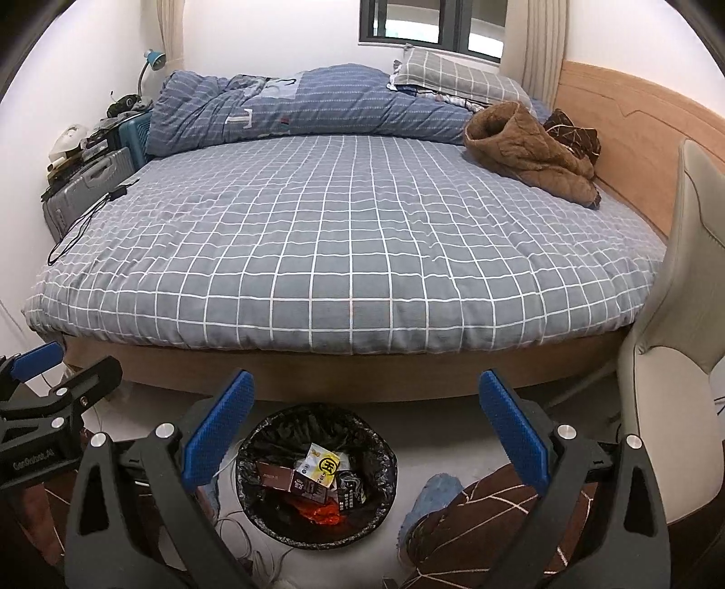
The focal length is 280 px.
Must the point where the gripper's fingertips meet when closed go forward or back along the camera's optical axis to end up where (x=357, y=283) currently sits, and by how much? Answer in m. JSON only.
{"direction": "forward", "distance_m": 0.219}

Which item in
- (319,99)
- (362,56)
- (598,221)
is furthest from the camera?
(362,56)

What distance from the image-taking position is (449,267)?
388mm

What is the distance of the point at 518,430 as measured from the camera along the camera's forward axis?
0.073 metres

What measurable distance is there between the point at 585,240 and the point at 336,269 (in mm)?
529

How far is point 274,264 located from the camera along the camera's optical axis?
36.3 cm

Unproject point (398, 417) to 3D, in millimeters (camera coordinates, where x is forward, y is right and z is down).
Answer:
(723, 83, 339)

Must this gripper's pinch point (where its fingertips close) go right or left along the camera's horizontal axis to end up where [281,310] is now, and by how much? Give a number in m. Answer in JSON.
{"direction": "left", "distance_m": 0.108}

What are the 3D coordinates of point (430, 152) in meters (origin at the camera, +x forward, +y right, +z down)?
(0.869, 0.215, -0.501)

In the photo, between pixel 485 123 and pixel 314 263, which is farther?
pixel 485 123

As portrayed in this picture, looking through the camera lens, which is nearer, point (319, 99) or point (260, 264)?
point (260, 264)

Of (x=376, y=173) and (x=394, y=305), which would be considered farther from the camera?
(x=376, y=173)

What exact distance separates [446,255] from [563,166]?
670 millimetres

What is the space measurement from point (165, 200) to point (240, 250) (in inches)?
15.41

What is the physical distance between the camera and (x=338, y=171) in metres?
0.659

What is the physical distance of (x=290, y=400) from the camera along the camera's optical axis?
489 millimetres

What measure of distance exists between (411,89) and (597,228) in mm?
897

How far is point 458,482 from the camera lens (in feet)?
1.831

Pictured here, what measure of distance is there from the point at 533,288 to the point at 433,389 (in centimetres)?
25.0

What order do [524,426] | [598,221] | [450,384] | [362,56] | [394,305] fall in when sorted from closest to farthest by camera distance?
[524,426]
[394,305]
[450,384]
[598,221]
[362,56]

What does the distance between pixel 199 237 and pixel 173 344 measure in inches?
7.47

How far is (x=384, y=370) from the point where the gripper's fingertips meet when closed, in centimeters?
30.0

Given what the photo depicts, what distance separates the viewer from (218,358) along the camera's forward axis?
1.272 feet

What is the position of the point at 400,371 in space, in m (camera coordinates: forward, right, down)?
(0.422, 0.048, 0.118)

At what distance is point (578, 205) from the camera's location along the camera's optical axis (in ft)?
1.998

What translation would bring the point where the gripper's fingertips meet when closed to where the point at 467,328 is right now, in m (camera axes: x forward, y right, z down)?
(0.218, 0.127, 0.006)

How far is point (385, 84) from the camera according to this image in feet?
2.969
